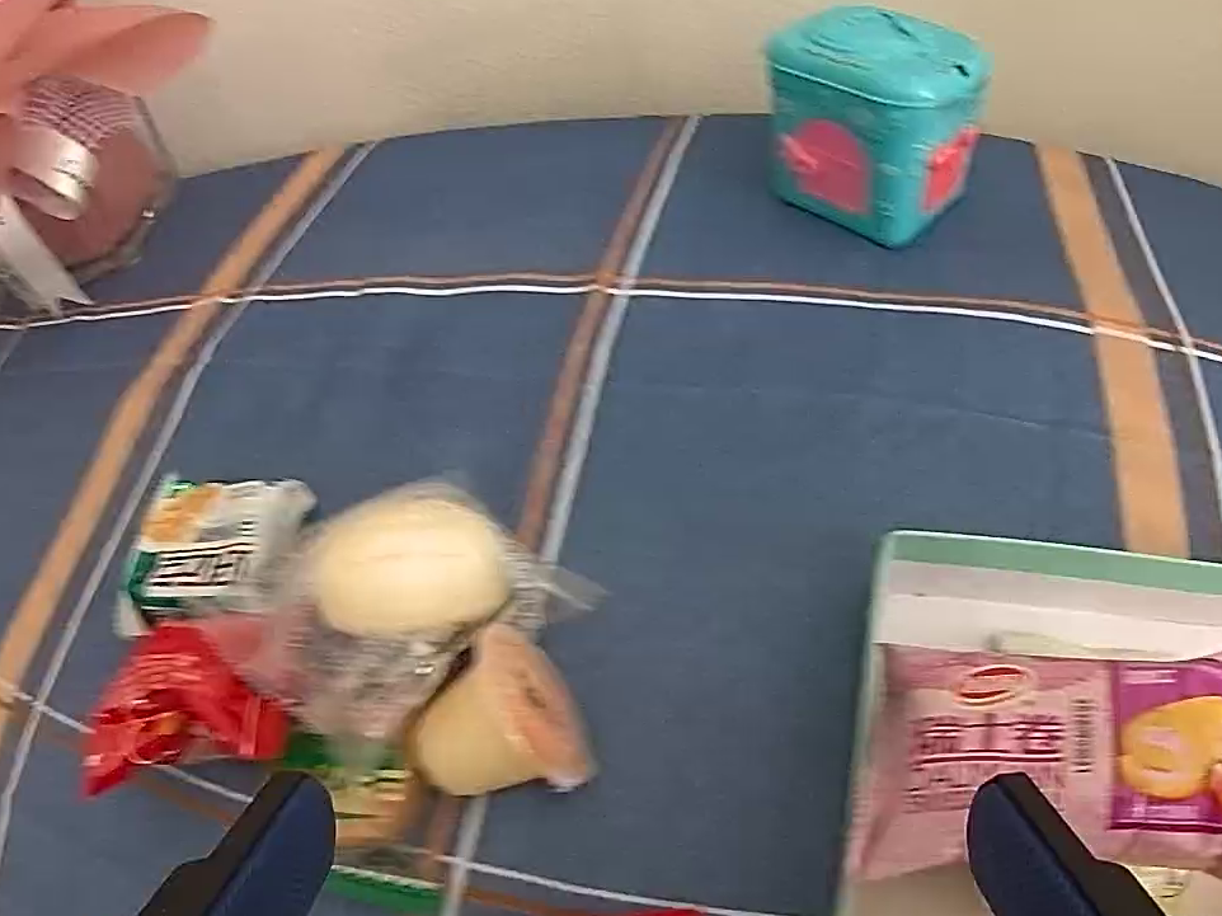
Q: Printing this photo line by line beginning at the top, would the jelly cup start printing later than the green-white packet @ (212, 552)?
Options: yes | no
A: yes
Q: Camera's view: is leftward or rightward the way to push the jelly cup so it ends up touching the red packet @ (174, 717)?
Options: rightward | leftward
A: leftward
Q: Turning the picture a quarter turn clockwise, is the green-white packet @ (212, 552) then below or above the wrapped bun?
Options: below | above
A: above
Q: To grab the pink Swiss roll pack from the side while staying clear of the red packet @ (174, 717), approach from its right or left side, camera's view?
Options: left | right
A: right
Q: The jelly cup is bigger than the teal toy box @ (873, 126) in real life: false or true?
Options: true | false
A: false
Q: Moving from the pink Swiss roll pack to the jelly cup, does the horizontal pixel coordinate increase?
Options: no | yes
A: no
